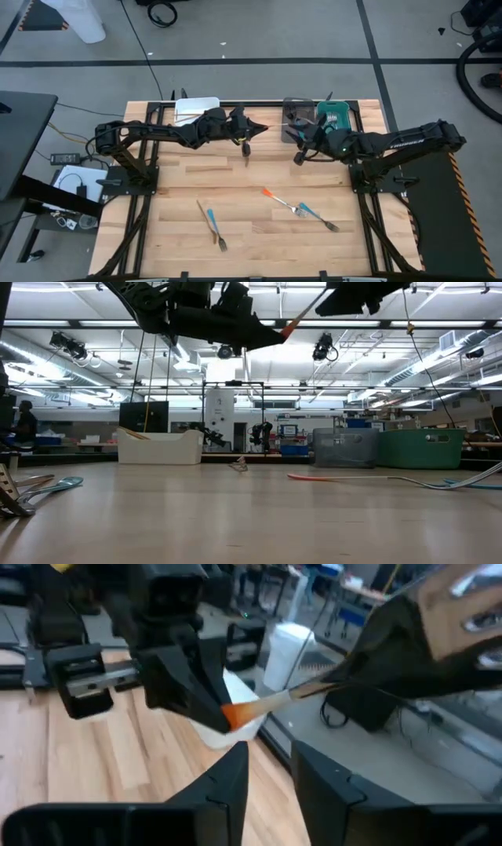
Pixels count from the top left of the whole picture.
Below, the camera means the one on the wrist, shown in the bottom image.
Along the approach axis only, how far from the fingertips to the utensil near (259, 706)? 0.055 meters.
